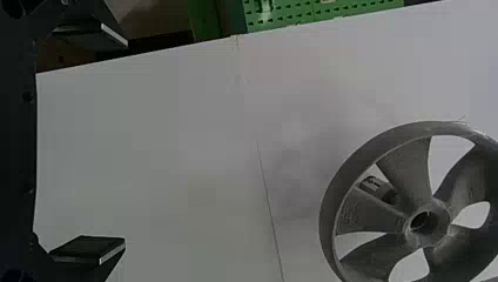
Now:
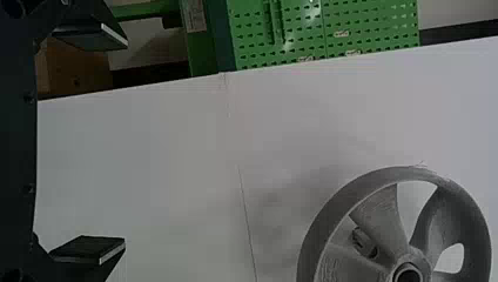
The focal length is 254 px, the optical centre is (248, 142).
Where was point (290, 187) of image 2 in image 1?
[303, 144]
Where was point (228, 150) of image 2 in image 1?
[243, 113]
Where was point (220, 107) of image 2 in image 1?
[233, 70]
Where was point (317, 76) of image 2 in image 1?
[325, 35]
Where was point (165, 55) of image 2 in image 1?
[147, 28]
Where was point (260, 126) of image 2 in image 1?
[272, 87]
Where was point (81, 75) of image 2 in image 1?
[64, 52]
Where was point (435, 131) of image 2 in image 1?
[433, 82]
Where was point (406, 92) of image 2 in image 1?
[408, 46]
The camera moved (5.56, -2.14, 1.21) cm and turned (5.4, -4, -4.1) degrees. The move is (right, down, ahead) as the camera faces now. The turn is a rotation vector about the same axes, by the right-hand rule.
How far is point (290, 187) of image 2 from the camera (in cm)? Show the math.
Match in image 1: (303, 144)
Lens distortion: small
Corrected for the turn = (303, 144) rotated by (-5.4, 4, 4.1) degrees = (321, 173)
Parallax in x = 321 - 290 = 31 px
Pixels from centre = 321 - 248 = 73 px
Depth = (focal length * move right - pixels from centre * move ahead) / parallax = (254 * 5.56 - 73 * 1.21) / 31 = (1412.24 - 88.33) / 31 = 1323.91 / 31 = 42.7 cm
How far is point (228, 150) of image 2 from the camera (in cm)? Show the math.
Match in image 1: (243, 113)
Lens distortion: small
Corrected for the turn = (243, 113) rotated by (-5.4, 4, 4.1) degrees = (262, 137)
Parallax in x = 262 - 228 = 34 px
Pixels from centre = 262 - 248 = 14 px
Depth = (focal length * move right - pixels from centre * move ahead) / parallax = (254 * 5.56 - 14 * 1.21) / 34 = (1412.24 - 16.94) / 34 = 1395.3 / 34 = 41.0 cm
